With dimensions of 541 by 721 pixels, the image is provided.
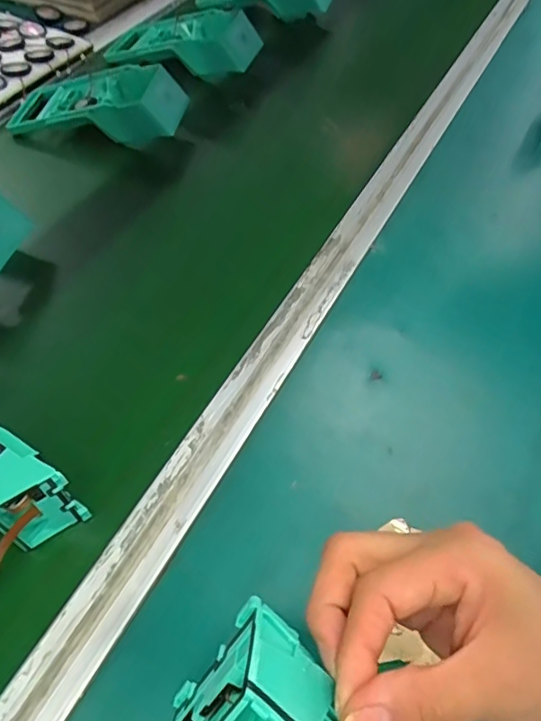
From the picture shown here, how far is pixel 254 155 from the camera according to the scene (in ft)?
2.11

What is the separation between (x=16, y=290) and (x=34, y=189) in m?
0.20

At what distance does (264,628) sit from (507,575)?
93 mm

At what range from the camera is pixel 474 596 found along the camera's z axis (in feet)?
0.65

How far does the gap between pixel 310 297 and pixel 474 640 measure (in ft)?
1.02

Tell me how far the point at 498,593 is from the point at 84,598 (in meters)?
0.24

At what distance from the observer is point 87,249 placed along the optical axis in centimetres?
66.4

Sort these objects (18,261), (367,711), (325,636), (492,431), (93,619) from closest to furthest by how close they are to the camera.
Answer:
1. (367,711)
2. (325,636)
3. (93,619)
4. (18,261)
5. (492,431)

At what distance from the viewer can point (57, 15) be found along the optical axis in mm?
739

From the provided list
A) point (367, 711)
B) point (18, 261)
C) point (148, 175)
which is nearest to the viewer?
point (367, 711)

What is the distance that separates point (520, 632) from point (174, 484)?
230 mm

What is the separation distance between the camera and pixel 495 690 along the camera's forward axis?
0.619 ft

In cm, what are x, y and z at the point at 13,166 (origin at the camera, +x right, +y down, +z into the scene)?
(-28.4, -21.4, 59.9)

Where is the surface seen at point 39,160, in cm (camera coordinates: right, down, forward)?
(-25.3, -22.0, 59.7)

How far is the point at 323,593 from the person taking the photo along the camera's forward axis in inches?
8.50

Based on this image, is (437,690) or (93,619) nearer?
(437,690)

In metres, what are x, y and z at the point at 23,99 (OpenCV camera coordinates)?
(-0.277, -0.293, 0.608)

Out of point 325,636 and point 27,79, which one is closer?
point 325,636

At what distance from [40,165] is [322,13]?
43.1 cm

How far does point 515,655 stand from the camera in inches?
7.61

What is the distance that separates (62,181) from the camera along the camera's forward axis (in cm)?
61.2

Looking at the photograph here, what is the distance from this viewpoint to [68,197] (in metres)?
0.62

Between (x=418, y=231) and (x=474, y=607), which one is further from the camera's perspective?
(x=418, y=231)
